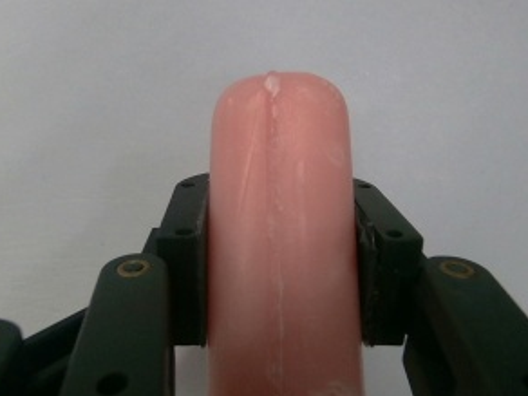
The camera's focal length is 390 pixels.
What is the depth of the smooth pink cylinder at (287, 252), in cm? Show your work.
Actual size ≈ 3.0 cm
Opposite edges: (209, 254), (356, 251)
Size in pixels = √((356 - 209)² + (254 - 251)²) = 147 px
Distance from the camera = focal length × actual size / size in pixels = 390 × 3.0 / 147 = 8.0 cm
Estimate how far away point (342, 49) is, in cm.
14.3
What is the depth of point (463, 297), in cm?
6.7
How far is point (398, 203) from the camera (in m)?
0.13
